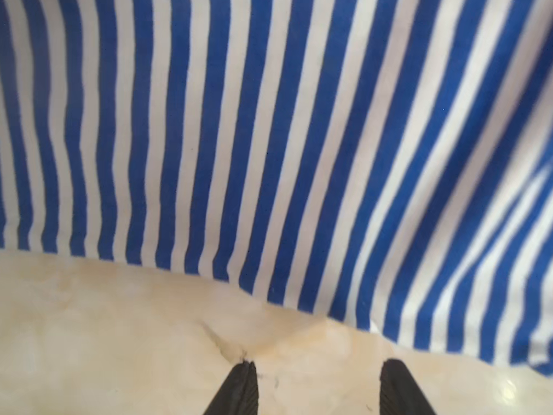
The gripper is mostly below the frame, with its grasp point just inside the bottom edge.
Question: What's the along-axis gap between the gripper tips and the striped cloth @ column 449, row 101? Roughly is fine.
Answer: The striped cloth @ column 449, row 101: 0.03 m.

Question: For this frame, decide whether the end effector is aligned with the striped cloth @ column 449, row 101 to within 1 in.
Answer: no

